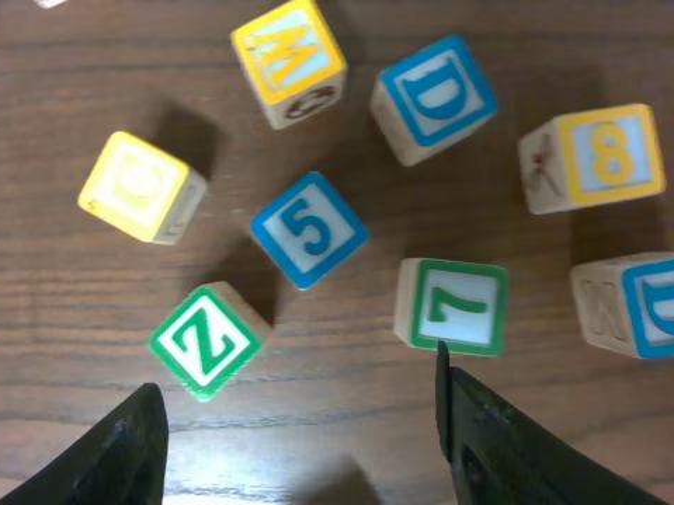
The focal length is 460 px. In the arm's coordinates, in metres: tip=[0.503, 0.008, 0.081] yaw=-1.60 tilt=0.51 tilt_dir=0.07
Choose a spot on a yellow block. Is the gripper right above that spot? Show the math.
Yellow block: at (287, 48)
Spot straight below the gripper: (302, 356)
Gap right in the image ≈ -0.005 m
Gap up in the image ≈ 0.108 m
Image right, in the arm's axes = (cos(yaw), sin(yaw)) = (cos(-1.60), sin(-1.60)) = (-0.029, -1.000)
Image up, in the arm's axes = (-sin(yaw), cos(yaw)) = (1.000, -0.029)
Move = gap right × image right + gap up × image up = -0.005 × (-0.029, -1.000) + 0.108 × (1.000, -0.029) = (0.108, 0.002) m
Goal = tip + move = (0.503, 0.008) + (0.108, 0.002) = (0.611, 0.010) m
Length of the move = √(0.108² + 0.002²) = 0.108 m
Lined up (within 0.02 m)? 0.108 ≥ 0.02, so no
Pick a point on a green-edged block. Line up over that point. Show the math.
Green-edged block: at (208, 338)
Spot straight below the gripper: (302, 356)
Gap right in the image ≈ -0.031 m
Gap up in the image ≈ 0.009 m
Image right, in the arm's axes = (cos(yaw), sin(yaw)) = (cos(-1.60), sin(-1.60)) = (-0.029, -1.000)
Image up, in the arm's axes = (-sin(yaw), cos(yaw)) = (1.000, -0.029)
Move = gap right × image right + gap up × image up = -0.031 × (-0.029, -1.000) + 0.009 × (1.000, -0.029) = (0.010, 0.031) m
Goal = tip + move = (0.503, 0.008) + (0.010, 0.031) = (0.513, 0.039) m
Length of the move = √(0.010² + 0.031²) = 0.033 m
Lined up before moving (within 0.02 m)? 0.033 ≥ 0.02, so no
